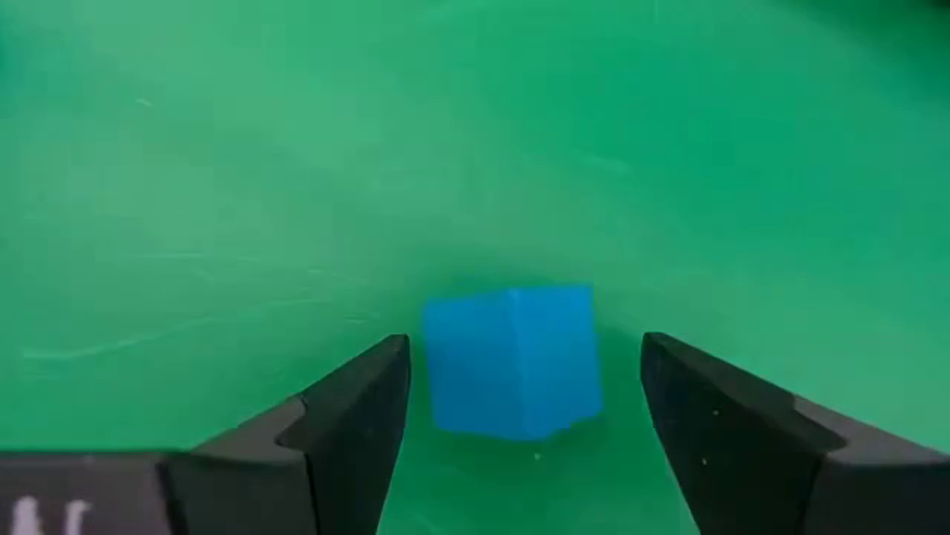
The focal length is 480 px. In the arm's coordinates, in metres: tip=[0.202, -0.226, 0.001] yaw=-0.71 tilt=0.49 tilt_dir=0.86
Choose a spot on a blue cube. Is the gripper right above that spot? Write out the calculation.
Blue cube: pixel (511, 361)
Going straight down, the gripper lands at: (522, 351)
Gap right in the picture ≈ -0.003 m
Gap up in the picture ≈ -0.001 m
Picture right, in the arm's axes = (cos(yaw), sin(yaw)) = (cos(-0.71), sin(-0.71)) = (0.758, -0.652)
Picture up, in the arm's axes = (-sin(yaw), cos(yaw)) = (0.652, 0.758)
Move = gap right × picture right + gap up × picture up = -0.003 × (0.758, -0.652) + (-0.001) × (0.652, 0.758) = (-0.003, 0.001) m
New position = tip + move = (0.202, -0.226) + (-0.003, 0.001) = (0.199, -0.225) m
Length of the move = √((-0.003)² + 0.001²) = 0.003 m
Lined up (within 0.02 m)? 0.003 < 0.02, so yes
